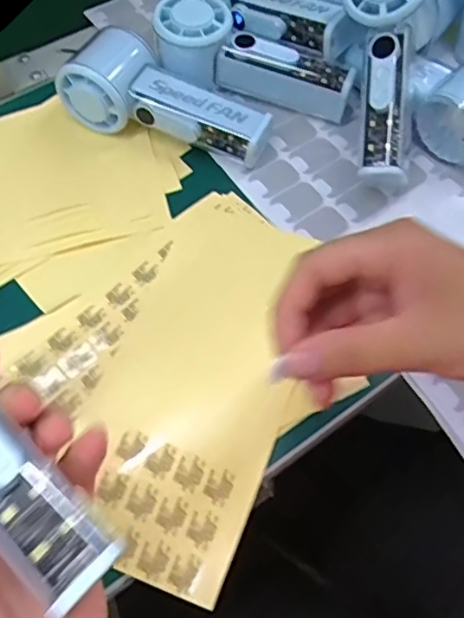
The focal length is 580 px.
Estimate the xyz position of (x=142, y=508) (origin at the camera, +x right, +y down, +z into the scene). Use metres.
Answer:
(-0.046, 0.101, 0.306)

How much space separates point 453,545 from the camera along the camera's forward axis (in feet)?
1.527

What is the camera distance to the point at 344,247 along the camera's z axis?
0.796ft

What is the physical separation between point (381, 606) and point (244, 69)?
437 mm

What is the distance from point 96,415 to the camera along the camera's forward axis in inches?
12.87

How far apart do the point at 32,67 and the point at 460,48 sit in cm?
35.2

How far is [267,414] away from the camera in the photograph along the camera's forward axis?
0.325m

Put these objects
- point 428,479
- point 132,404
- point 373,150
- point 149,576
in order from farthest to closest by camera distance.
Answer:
point 428,479, point 373,150, point 132,404, point 149,576

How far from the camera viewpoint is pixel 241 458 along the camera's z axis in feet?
1.041

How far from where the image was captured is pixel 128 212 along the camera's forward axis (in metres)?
0.397

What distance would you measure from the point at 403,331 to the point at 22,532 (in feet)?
0.508

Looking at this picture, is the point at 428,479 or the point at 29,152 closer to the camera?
the point at 29,152

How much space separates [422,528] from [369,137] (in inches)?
12.41

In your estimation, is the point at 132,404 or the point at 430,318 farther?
the point at 132,404

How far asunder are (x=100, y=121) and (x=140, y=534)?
279 mm

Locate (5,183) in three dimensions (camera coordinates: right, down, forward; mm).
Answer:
(-163, -91, 411)

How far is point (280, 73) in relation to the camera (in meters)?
0.405

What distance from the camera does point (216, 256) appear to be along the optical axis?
1.214 ft

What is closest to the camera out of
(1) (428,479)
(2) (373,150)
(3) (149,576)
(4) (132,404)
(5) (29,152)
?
(3) (149,576)

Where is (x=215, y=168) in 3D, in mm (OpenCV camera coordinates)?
(-12, -103, 413)

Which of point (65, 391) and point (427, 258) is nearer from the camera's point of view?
point (427, 258)

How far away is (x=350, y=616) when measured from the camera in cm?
49.0

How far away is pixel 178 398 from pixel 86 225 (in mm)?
145
